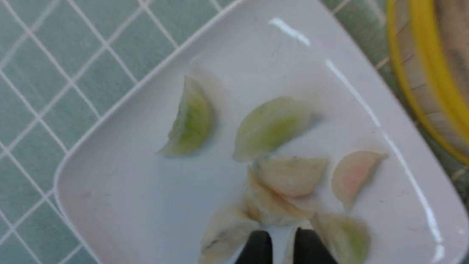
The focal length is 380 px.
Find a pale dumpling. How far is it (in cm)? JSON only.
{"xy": [290, 175], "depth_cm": 28.7}
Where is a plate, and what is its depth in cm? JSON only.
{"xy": [139, 198], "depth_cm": 32.5}
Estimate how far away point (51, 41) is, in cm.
33.5
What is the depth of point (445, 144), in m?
0.257
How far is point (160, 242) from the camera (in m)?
0.324
